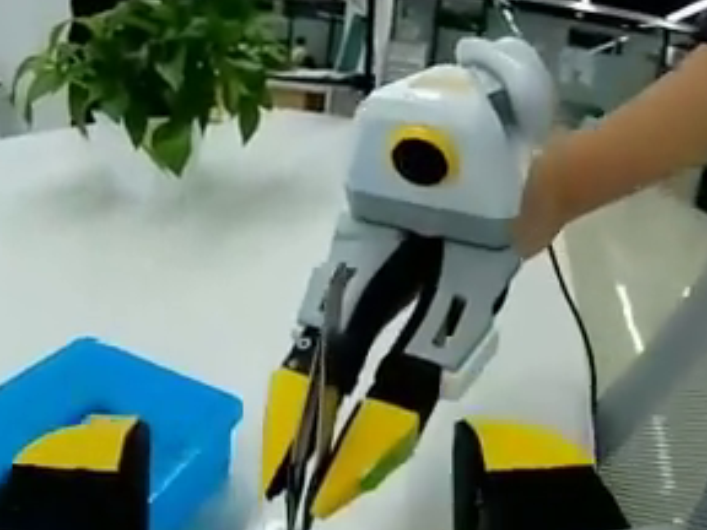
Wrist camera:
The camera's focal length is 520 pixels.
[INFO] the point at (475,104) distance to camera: 7in
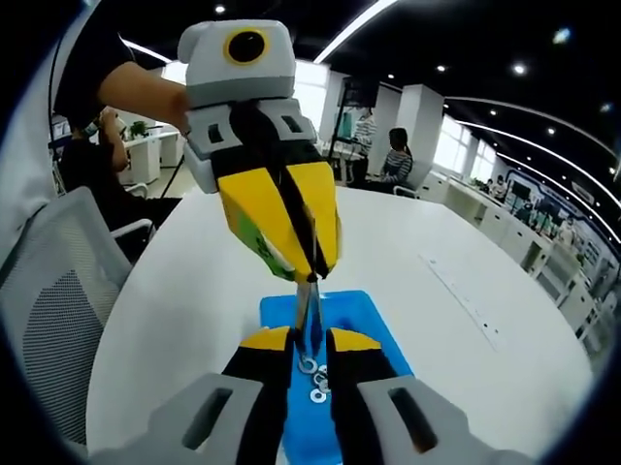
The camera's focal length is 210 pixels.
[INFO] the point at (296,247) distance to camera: 3in
